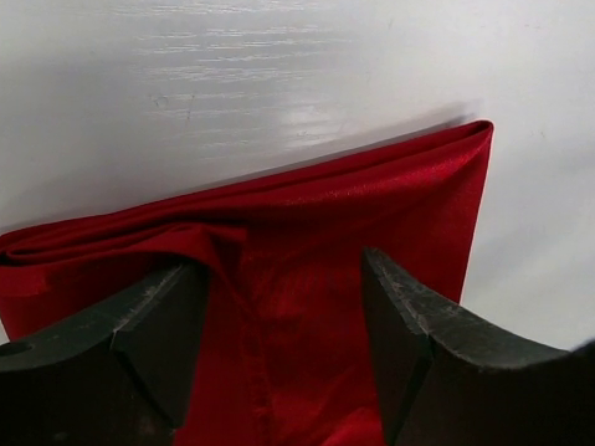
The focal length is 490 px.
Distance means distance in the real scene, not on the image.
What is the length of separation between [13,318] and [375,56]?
0.435 feet

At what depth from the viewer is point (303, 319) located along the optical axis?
0.629ft

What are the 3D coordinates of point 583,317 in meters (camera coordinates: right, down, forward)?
(0.203, 0.067, 0.344)

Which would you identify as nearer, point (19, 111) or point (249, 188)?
point (19, 111)

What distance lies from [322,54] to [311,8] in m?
0.014

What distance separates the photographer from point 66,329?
86 mm

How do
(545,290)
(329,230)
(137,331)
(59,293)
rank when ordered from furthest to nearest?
(545,290) > (329,230) > (59,293) > (137,331)

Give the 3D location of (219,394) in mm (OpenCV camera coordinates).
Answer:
(-30, 65, 189)

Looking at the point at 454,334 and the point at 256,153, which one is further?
the point at 256,153

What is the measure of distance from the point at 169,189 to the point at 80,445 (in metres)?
0.085

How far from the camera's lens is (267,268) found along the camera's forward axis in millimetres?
173

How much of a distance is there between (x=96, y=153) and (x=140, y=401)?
6.8cm

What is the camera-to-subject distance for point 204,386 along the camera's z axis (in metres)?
0.183

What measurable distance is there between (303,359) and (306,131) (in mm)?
98

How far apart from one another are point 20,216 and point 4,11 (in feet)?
0.167

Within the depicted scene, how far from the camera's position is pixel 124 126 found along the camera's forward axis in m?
0.128

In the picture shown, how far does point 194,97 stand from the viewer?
13.4 centimetres

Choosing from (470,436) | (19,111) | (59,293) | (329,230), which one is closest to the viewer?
(470,436)

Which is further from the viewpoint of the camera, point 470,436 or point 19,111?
point 19,111

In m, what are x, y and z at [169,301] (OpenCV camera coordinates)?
(-0.029, 0.017, 0.110)

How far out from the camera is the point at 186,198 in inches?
5.74

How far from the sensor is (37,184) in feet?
0.411

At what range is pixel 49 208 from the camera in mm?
130
